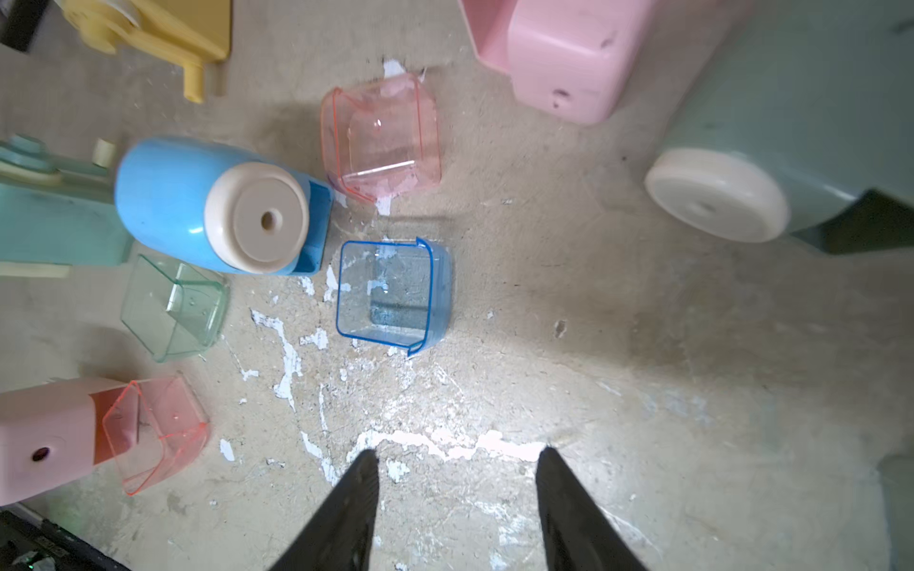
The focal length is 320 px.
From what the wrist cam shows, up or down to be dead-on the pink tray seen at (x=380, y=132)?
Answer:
up
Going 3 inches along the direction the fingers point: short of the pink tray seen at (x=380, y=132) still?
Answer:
yes
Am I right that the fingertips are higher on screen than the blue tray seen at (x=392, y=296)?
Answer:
no
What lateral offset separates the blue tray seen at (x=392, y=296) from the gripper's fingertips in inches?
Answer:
1.6 left
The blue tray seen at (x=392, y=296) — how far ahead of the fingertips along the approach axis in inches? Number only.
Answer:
4.4
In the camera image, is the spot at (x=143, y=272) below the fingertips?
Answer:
no
